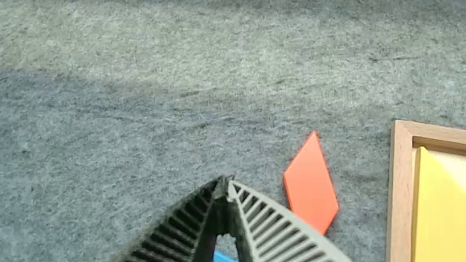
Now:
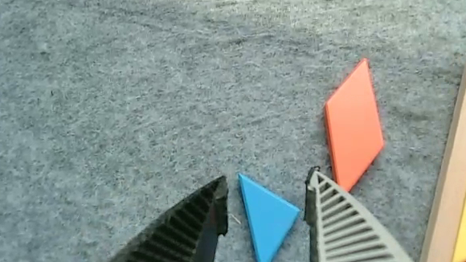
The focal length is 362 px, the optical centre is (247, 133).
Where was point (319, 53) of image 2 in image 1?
[275, 129]
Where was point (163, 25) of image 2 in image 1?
[134, 117]
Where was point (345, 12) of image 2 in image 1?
[294, 91]
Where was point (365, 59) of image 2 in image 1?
[314, 131]
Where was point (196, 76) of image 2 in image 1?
[166, 160]
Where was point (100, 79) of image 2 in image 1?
[77, 171]
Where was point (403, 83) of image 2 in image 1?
[351, 150]
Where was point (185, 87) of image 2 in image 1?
[156, 171]
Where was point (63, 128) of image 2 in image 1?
[43, 221]
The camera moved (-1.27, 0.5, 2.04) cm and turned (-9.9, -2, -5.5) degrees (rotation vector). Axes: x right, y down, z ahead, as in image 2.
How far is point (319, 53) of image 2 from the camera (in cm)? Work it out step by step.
Match in image 1: (275, 129)
Lens distortion: small
Corrected for the turn = (275, 129) rotated by (9.9, 2, 5.5) degrees = (292, 69)
Disparity in x = 292 - 319 = -27 px
Pixels from centre = 292 - 247 = 45 px
Depth = (focal length * move right - pixels from centre * move ahead) / disparity = (362 * (-1.27) - 45 * 2.04) / (-27) = (-459.74 - 91.8) / (-27) = -551.54 / (-27) = 20.4 cm
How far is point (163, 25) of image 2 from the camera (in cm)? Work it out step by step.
Match in image 1: (134, 117)
Lens distortion: small
Corrected for the turn = (134, 117) rotated by (9.9, 2, 5.5) degrees = (150, 43)
Disparity in y = 43 - 25 = 18 px
Pixels from centre = 43 - 133 = -90 px
Depth = (focal length * move down - pixels from centre * move ahead) / disparity = (362 * 0.5 - (-90) * 2.04) / 18 = (181 - (-183.6)) / 18 = 364.6 / 18 = 20.3 cm
